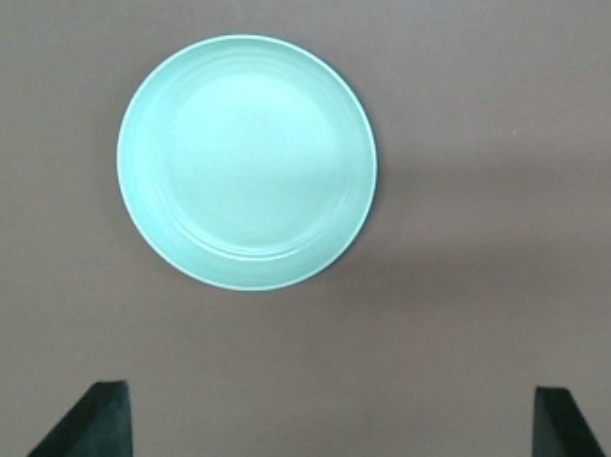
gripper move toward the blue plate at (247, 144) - 93 mm left, 22 mm up and 381 mm forward
